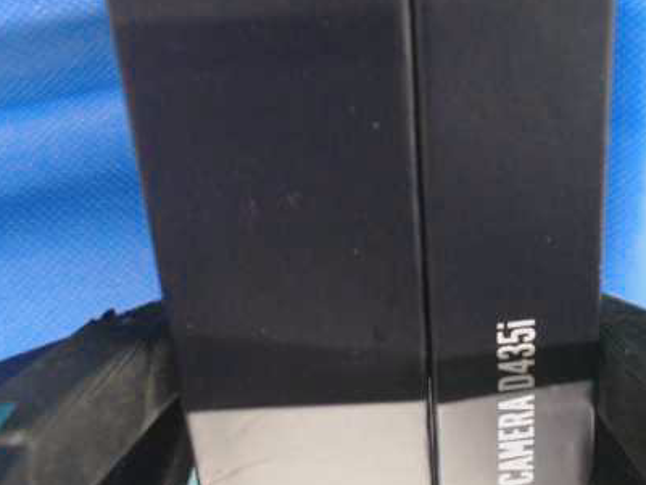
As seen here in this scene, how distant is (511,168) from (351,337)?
29 mm

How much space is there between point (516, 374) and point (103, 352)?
0.053 m

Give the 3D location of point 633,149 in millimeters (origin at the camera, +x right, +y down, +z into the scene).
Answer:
(63, -19, 207)

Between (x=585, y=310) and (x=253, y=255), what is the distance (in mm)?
43

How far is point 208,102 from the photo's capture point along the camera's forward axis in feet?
0.387

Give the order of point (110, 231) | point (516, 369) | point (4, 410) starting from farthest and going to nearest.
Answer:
1. point (110, 231)
2. point (516, 369)
3. point (4, 410)

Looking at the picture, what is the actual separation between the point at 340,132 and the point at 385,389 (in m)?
0.034

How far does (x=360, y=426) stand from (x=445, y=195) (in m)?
0.033

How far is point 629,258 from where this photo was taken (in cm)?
22.1

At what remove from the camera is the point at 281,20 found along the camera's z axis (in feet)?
0.377

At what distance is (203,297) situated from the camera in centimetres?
12.6

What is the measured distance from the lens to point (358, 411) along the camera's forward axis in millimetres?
133

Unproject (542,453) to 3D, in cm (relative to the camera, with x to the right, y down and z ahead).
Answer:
(2.9, 2.8, 13.6)

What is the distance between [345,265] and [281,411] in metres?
0.022

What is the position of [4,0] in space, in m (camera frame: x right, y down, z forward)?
(-0.060, -0.046, 0.198)

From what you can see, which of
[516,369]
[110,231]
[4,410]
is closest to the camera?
[4,410]

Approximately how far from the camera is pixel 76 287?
22.3cm

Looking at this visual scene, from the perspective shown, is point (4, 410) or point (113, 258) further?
point (113, 258)

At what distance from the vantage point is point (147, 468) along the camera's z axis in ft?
0.455

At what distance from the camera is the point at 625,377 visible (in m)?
0.128

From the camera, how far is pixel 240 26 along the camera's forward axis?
0.115m

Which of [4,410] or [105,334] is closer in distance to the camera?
[4,410]

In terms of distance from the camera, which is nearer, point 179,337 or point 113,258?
point 179,337
